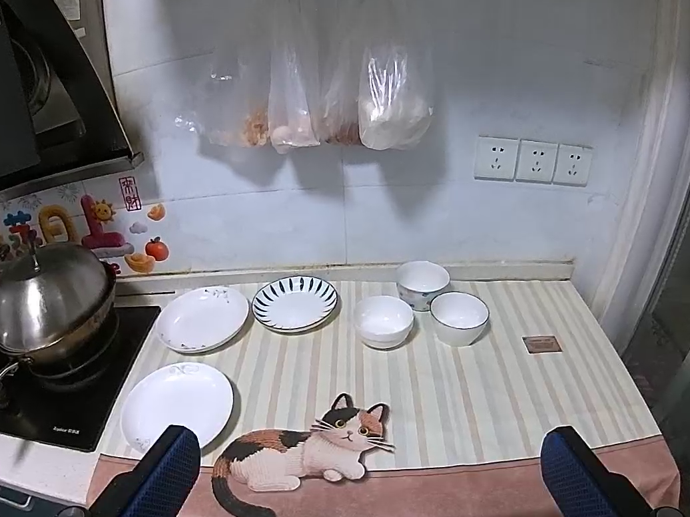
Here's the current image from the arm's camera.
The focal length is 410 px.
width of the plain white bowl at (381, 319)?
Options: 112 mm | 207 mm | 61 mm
112 mm

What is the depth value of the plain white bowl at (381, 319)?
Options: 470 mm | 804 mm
804 mm

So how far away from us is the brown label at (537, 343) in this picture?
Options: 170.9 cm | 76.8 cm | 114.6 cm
76.8 cm

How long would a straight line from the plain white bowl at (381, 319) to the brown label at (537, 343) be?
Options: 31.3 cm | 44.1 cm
31.3 cm

